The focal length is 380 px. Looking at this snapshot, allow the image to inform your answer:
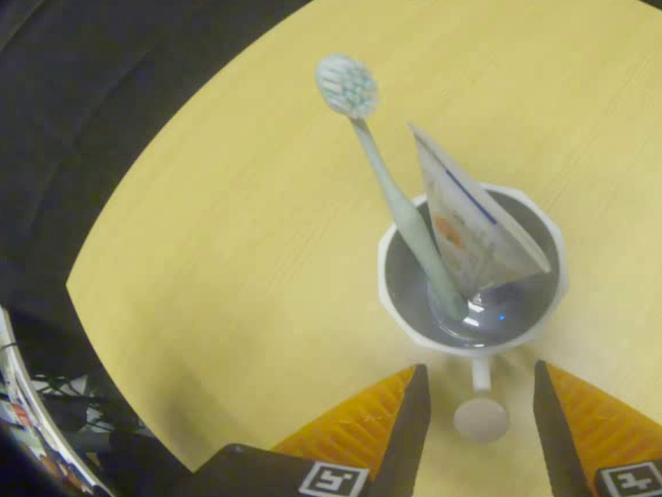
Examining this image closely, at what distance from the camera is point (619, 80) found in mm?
213

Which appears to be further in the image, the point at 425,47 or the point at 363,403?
the point at 425,47

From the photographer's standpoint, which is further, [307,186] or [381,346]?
[307,186]

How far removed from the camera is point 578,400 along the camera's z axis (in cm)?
10.1

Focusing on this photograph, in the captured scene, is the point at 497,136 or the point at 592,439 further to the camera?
the point at 497,136

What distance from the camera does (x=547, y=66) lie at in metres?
0.24

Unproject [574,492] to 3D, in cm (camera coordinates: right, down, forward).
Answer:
(4.9, 7.2, 5.9)

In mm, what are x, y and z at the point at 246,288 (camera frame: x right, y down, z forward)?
(-71, 36, 299)

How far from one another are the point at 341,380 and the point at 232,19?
0.84 meters

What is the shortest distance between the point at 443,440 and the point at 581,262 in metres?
0.17

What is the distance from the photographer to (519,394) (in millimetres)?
198

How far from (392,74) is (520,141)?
14.3 centimetres

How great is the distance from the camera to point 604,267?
0.627 feet

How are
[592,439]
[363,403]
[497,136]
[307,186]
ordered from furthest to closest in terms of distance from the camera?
[307,186], [497,136], [363,403], [592,439]

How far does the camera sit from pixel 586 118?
0.719 ft

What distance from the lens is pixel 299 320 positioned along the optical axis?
27.3cm

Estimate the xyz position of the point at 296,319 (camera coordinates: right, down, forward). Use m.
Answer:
(-0.029, 0.058, 0.275)

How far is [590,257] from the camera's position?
19.7 centimetres

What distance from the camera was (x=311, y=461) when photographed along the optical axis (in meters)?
0.08

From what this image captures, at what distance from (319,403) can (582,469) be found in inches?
8.29

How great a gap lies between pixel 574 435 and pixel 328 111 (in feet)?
1.05

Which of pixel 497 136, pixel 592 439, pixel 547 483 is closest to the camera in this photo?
pixel 592 439

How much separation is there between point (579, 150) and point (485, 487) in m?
0.29
